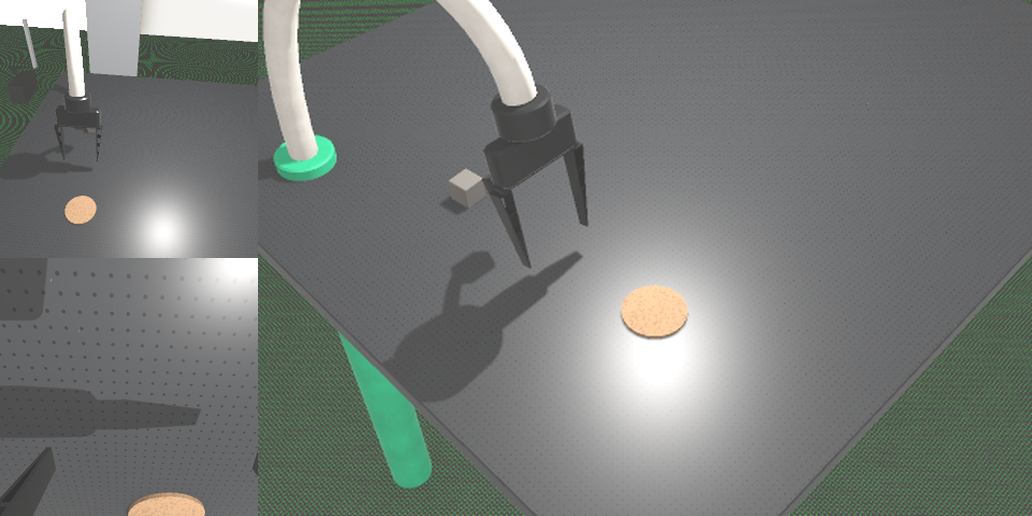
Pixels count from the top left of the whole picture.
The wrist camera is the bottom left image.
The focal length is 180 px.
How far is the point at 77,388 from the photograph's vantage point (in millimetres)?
118

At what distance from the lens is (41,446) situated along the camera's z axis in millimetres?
151

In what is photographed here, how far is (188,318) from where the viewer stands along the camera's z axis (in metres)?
0.09

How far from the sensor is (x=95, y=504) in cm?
20.3

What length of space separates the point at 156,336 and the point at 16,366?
8.6cm

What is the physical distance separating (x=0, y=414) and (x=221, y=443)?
17.0 cm

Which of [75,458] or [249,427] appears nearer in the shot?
[249,427]

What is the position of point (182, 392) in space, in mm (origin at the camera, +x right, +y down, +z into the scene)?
(36, 4, 117)

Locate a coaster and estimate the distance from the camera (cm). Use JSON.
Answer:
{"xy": [166, 505], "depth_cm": 19.3}

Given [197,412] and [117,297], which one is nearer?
[117,297]

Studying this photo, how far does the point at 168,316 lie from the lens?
0.09 meters

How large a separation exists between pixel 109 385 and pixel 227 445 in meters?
0.11

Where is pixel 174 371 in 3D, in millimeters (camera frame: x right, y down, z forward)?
(28, -9, 109)

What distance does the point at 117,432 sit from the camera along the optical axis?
0.458 feet

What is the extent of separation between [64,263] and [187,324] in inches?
2.57

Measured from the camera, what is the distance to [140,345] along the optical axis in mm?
101

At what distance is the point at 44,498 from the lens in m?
0.20

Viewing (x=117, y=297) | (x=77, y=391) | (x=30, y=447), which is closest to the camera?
(x=117, y=297)
